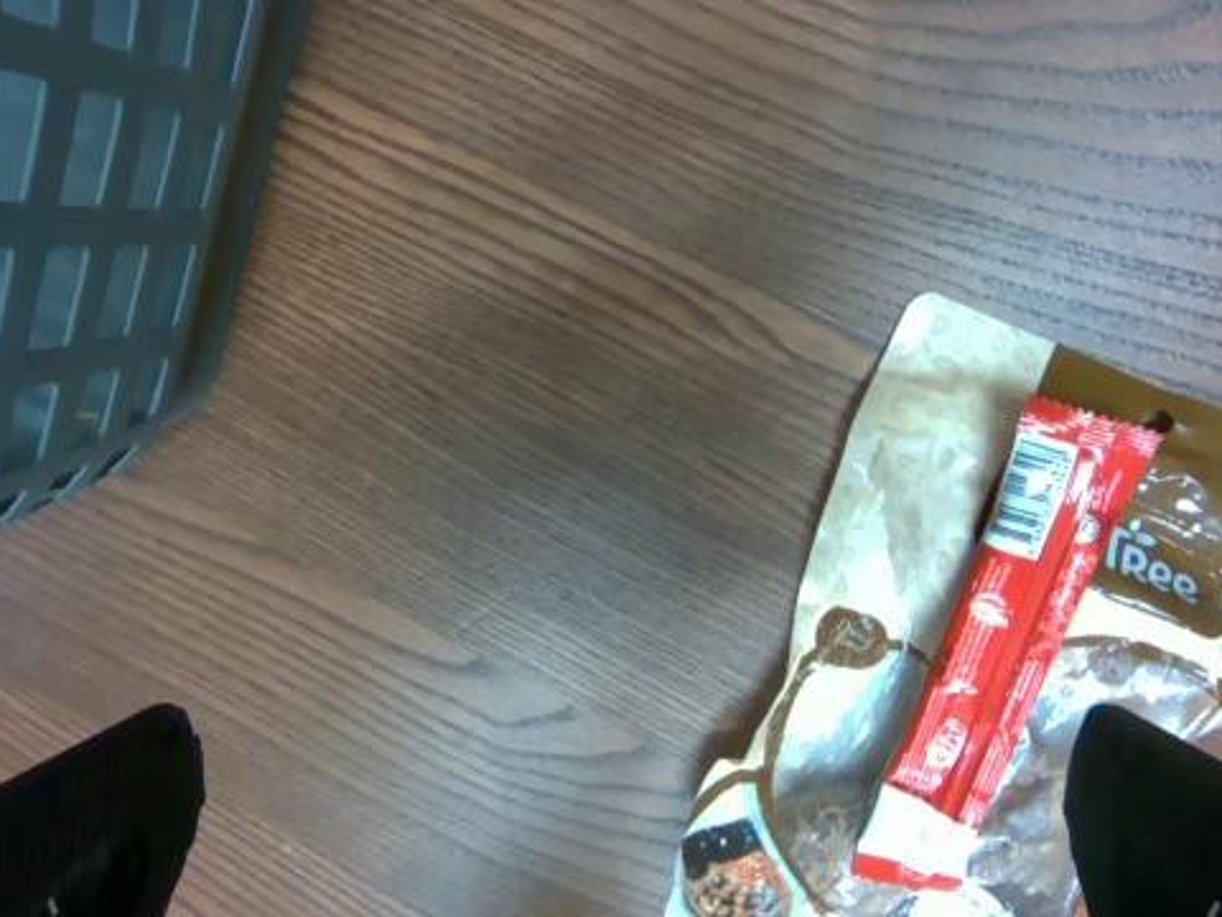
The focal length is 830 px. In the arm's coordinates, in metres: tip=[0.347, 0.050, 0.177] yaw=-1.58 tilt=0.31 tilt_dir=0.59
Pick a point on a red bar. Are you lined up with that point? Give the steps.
Red bar: pixel (1011, 612)
Where the gripper would land: (718, 455)
Offset right in the picture ≈ 0.084 m
Offset up in the picture ≈ -0.033 m
Picture right, in the arm's axes = (cos(yaw), sin(yaw)) = (cos(-1.58), sin(-1.58)) = (-0.009, -1.000)
Picture up, in the arm's axes = (-sin(yaw), cos(yaw)) = (1.000, -0.009)
Move = offset right × picture right + offset up × picture up = 0.084 × (-0.009, -1.000) + (-0.033) × (1.000, -0.009) = (-0.034, -0.084) m
Goal = tip + move = (0.347, 0.050) + (-0.034, -0.084) = (0.313, -0.034) m
Length of the move = √((-0.034)² + (-0.084)²) = 0.091 m
Lined up (within 0.02 m)? 0.091 ≥ 0.02, so no
